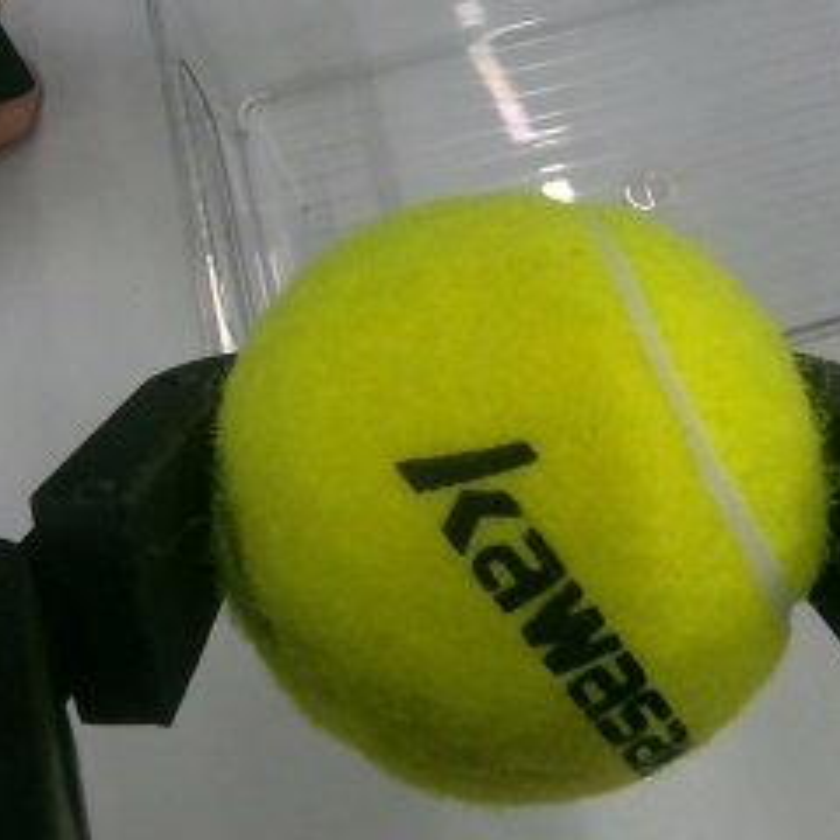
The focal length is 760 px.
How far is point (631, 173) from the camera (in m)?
0.256
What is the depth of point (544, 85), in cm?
26.5
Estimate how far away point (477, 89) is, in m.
0.266
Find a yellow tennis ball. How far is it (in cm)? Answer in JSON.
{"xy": [523, 498], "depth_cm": 6.2}
